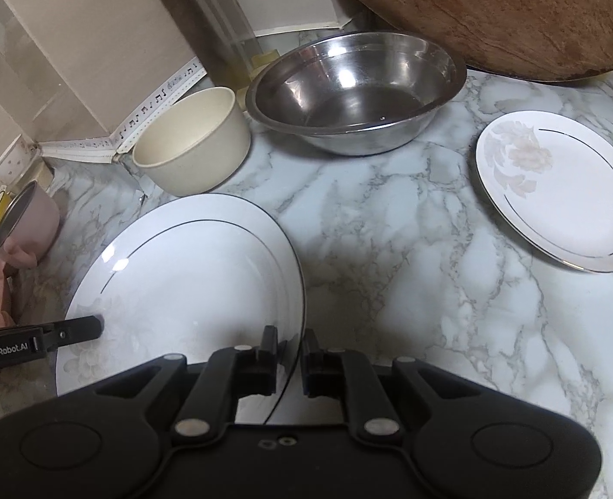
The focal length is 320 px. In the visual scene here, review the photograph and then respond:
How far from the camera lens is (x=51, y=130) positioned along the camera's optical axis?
0.35m

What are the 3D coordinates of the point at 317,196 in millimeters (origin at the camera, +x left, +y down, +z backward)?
(-9, -40, -239)

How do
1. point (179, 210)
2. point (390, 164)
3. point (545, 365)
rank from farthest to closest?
1. point (390, 164)
2. point (179, 210)
3. point (545, 365)

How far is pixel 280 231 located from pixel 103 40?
27.5 cm

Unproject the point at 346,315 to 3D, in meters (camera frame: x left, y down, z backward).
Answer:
(-0.024, 0.038, -0.183)

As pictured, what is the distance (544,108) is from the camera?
226 mm

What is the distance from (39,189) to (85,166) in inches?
2.96

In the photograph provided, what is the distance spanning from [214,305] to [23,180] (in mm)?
567

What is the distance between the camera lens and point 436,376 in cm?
7.8

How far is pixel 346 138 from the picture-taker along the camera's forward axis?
19.9 cm

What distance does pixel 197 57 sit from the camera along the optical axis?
31.5cm

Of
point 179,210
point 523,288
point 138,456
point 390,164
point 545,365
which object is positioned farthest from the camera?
point 390,164

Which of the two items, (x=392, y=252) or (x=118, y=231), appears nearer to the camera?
(x=392, y=252)

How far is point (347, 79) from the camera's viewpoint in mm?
298

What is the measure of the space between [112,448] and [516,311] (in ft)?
0.62

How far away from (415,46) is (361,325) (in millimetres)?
258

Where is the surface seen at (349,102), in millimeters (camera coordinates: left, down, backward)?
(-44, -145, -294)

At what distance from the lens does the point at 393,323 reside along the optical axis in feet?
0.56

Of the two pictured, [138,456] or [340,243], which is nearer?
[138,456]

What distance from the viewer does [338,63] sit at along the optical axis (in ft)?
0.96

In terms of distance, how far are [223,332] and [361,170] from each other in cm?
15.6

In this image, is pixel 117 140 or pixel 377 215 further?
pixel 117 140

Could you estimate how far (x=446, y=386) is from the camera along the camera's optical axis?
7.4 cm
